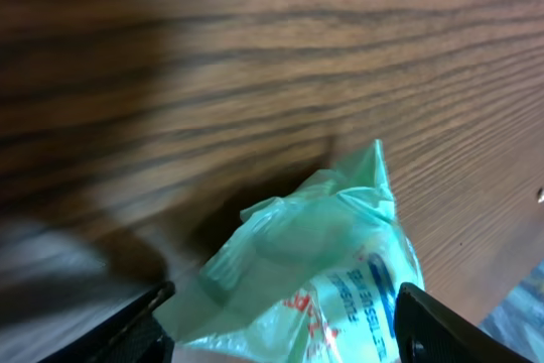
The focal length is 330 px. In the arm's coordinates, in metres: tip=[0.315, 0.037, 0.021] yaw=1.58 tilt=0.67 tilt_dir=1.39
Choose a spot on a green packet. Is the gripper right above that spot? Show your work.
Green packet: at (286, 300)
Where the gripper would land: (284, 299)
Error right in the image ≈ -0.007 m
Error up in the image ≈ 0.013 m
Image right, in the arm's axes = (cos(yaw), sin(yaw)) = (cos(1.58), sin(1.58)) = (-0.009, 1.000)
Image up, in the arm's axes = (-sin(yaw), cos(yaw)) = (-1.000, -0.009)
Move = error right * image right + error up * image up = -0.007 * (-0.009, 1.000) + 0.013 * (-1.000, -0.009) = (-0.013, -0.007) m
Target = tip + move = (0.315, 0.037) + (-0.013, -0.007) = (0.302, 0.030) m
Length of the move = sqrt((-0.013)^2 + (-0.007)^2) = 0.015 m
Lined up (within 0.02 m)? 0.015 < 0.02, so yes
